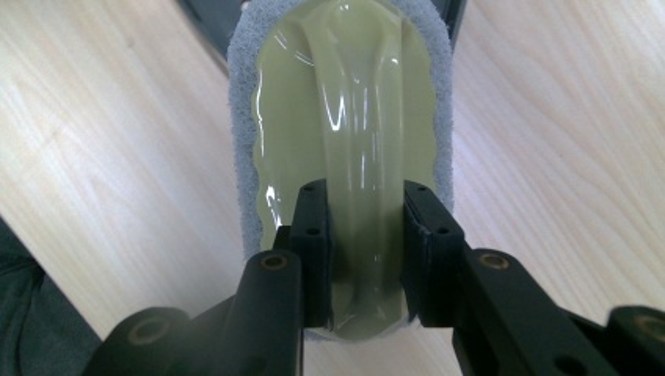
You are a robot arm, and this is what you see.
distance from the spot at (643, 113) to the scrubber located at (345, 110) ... 10 in
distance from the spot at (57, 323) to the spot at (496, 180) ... 16 in
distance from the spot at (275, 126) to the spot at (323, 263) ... 2 in
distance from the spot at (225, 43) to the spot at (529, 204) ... 9 in
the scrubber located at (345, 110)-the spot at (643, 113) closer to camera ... The scrubber located at (345, 110)
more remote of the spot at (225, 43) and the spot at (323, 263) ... The spot at (225, 43)
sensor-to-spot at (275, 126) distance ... 4 in
